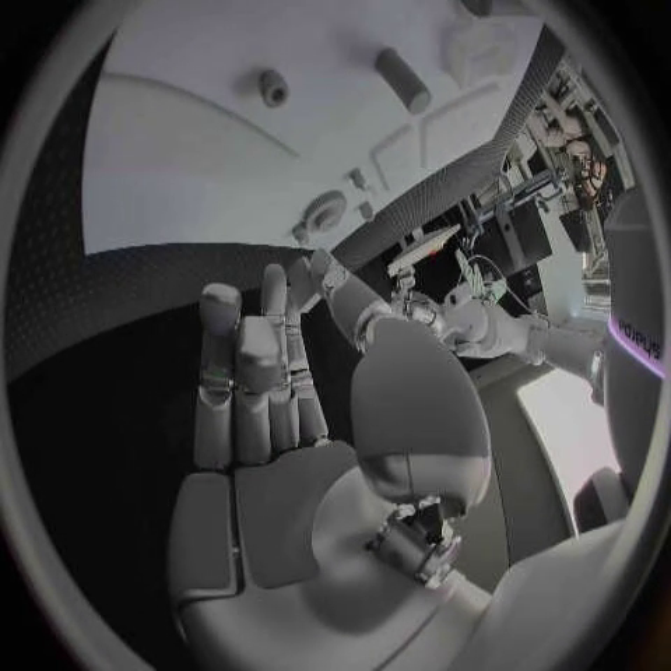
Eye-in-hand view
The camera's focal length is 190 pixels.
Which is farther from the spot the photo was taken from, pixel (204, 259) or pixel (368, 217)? Of pixel (204, 259) and pixel (368, 217), the more distant from the viewpoint is pixel (368, 217).
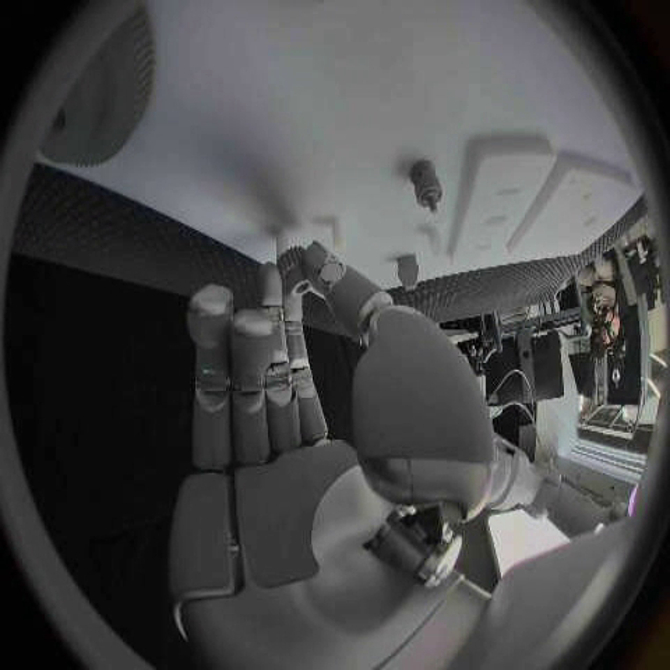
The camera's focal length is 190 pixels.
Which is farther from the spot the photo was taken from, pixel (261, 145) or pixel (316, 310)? Of pixel (261, 145) and pixel (316, 310), the more distant from the viewpoint is pixel (316, 310).
